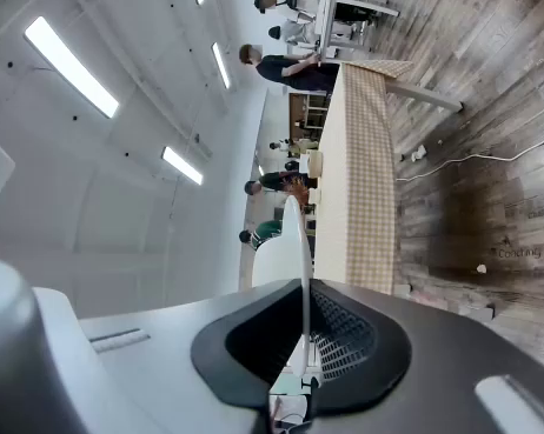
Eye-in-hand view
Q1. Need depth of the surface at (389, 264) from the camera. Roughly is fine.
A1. 45 cm, roughly.

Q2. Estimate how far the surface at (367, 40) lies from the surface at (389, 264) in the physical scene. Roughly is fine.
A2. Best guess: 315 cm.

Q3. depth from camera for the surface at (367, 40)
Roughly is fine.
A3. Approximately 161 cm.

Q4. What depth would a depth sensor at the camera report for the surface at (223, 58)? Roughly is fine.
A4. The surface at (223, 58) sits about 358 cm away.

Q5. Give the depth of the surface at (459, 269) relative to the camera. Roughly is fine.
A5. The depth is 63 cm.

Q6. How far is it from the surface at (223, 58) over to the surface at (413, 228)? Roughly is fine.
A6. Straight line: 545 cm.

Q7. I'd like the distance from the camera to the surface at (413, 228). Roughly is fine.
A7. 107 cm.

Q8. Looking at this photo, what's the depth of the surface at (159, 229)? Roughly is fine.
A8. 358 cm.

